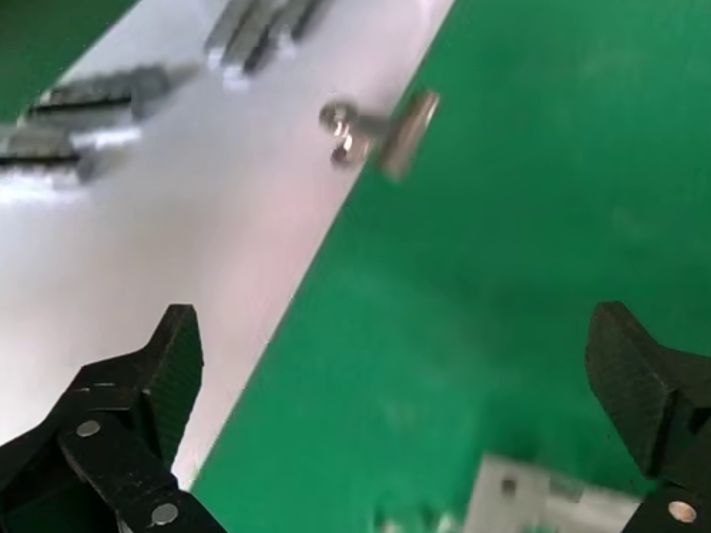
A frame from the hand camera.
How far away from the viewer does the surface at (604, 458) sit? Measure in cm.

22.6 centimeters

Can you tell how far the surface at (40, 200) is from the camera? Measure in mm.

512 millimeters

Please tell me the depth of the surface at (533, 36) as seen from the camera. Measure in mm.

375 millimeters

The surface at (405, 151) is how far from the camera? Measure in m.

0.335 meters

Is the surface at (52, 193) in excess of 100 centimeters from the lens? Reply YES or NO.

NO

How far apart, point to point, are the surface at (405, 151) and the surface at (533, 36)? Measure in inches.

4.6 inches

